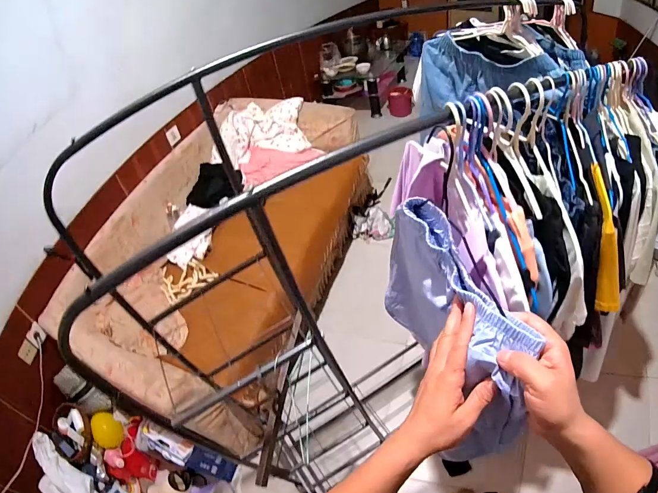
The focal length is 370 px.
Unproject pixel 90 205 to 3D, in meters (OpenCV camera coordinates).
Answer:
(-1.261, -0.236, 1.603)

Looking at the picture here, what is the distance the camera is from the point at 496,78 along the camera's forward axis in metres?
0.77

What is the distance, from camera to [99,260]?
4.525 feet

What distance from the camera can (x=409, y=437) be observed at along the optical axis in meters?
0.32

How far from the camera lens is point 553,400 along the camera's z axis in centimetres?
24.1

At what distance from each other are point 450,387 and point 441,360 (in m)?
0.03

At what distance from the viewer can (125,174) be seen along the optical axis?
172.2 centimetres

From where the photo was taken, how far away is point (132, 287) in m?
1.61

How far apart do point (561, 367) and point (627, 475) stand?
0.15 metres

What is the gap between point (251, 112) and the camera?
2.22 m

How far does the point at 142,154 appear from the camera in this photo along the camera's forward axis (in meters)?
1.82

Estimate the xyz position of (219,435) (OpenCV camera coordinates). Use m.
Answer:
(-0.427, 0.655, 1.152)

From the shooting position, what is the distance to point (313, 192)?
5.008 ft

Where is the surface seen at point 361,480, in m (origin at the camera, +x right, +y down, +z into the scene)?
(0.022, 0.236, 0.316)
